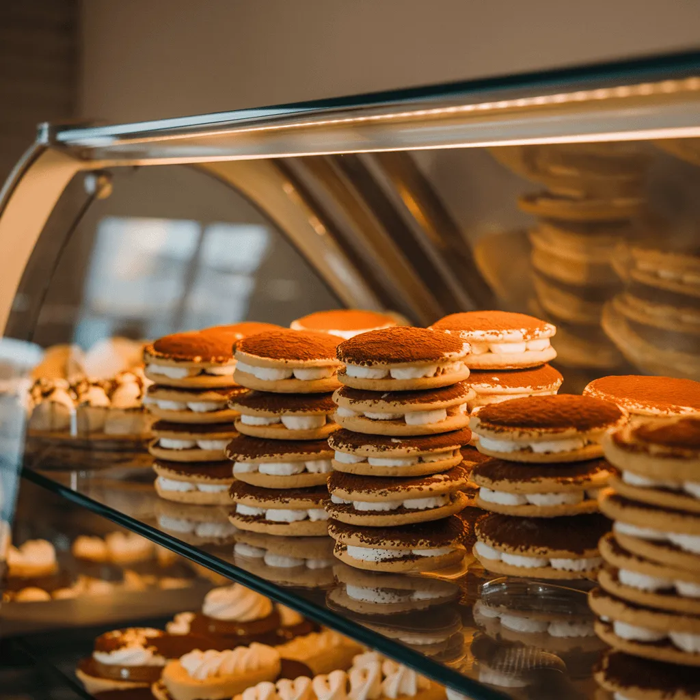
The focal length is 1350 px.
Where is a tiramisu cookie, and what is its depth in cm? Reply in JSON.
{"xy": [545, 428], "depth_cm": 76.1}
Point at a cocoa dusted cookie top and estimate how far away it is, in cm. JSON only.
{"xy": [400, 347], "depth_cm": 83.6}
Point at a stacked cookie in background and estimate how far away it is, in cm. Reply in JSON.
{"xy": [400, 450], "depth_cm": 82.4}
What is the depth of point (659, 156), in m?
0.890
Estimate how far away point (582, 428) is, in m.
0.764
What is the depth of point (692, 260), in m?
0.891
